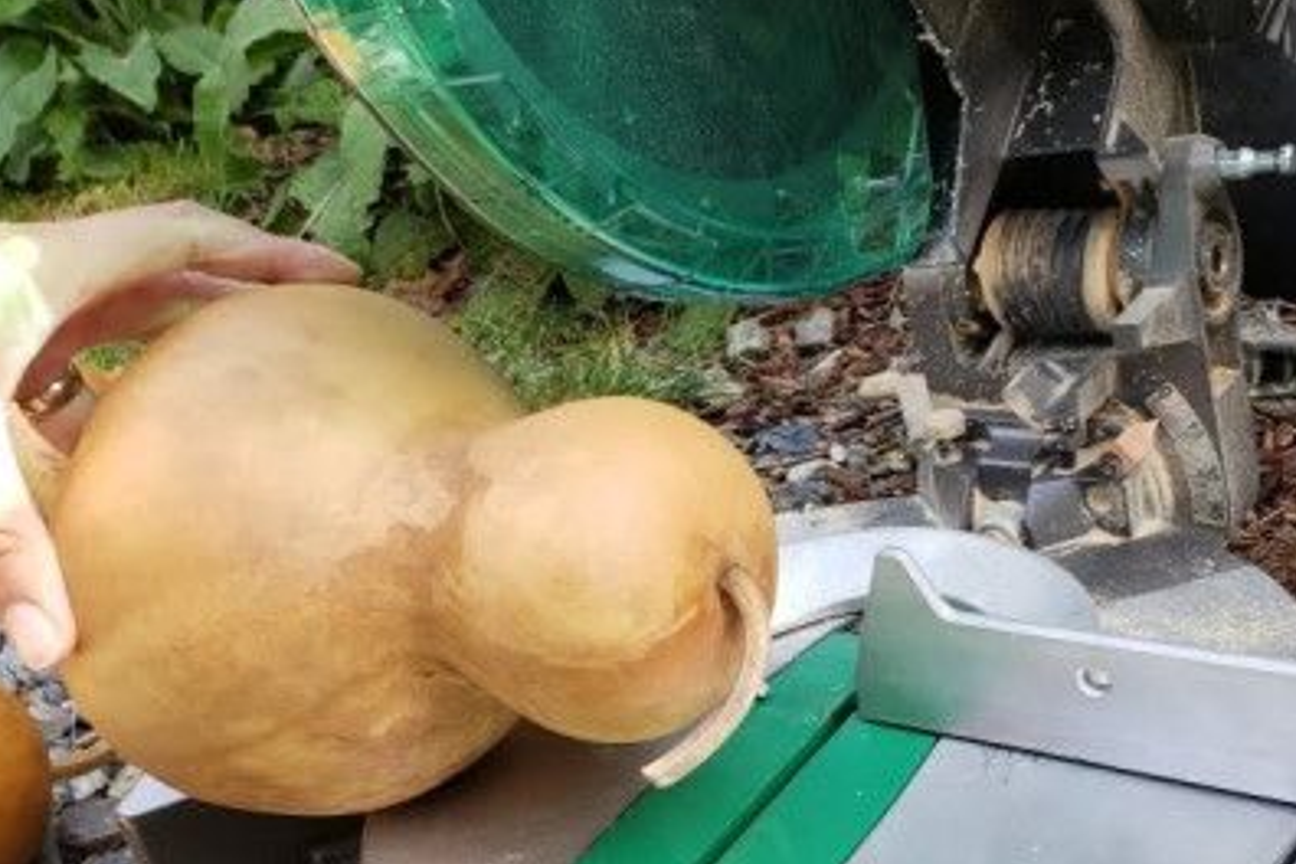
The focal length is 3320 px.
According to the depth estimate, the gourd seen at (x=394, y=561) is 93.7 centimetres from the camera.
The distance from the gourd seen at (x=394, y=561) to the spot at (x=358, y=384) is 5.4 centimetres.
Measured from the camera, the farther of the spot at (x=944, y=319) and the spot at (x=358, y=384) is the spot at (x=944, y=319).
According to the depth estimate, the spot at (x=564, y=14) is 102.2 centimetres from the camera.
